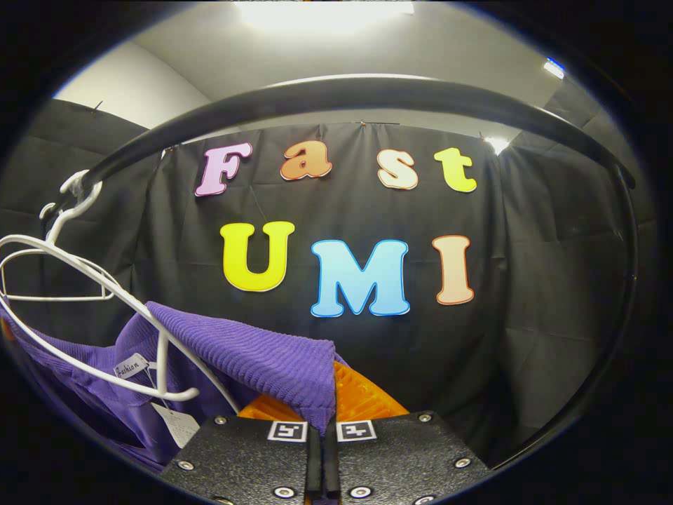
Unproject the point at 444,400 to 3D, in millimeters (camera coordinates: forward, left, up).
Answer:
(776, -549, -809)

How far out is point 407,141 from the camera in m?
0.975

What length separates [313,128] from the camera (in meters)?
1.023

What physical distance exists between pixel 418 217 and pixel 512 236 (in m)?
0.464

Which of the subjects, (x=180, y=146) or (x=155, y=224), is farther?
(x=180, y=146)

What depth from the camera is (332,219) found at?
3.000ft

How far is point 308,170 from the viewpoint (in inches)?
37.84

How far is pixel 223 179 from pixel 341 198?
0.602 m

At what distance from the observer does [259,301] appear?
2.775ft

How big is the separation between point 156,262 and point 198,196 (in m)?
0.429

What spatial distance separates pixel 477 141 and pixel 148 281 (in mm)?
1921

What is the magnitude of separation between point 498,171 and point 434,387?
1.249m

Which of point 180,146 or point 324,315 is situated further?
point 180,146

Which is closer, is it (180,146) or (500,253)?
(500,253)

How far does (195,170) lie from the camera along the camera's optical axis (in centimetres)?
97.2

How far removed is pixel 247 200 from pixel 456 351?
1227 millimetres

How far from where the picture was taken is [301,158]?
38.34 inches

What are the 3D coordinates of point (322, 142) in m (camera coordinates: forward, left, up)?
(0.991, 0.059, 0.626)

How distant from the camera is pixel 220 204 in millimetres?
946

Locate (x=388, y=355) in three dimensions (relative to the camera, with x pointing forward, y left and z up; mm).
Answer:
(798, -218, -466)

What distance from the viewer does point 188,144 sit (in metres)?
1.012
